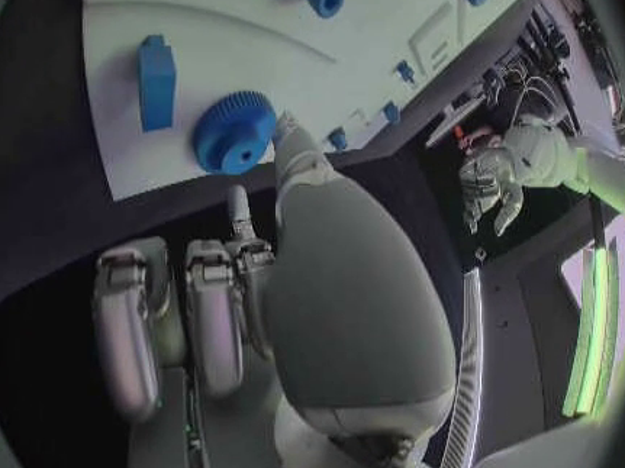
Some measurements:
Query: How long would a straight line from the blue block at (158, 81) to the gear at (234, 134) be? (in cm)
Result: 6.5 centimetres
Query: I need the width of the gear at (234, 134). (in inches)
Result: 2.3 inches
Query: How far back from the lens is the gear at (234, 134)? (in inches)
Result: 4.5 inches
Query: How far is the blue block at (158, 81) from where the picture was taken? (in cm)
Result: 5.0 centimetres
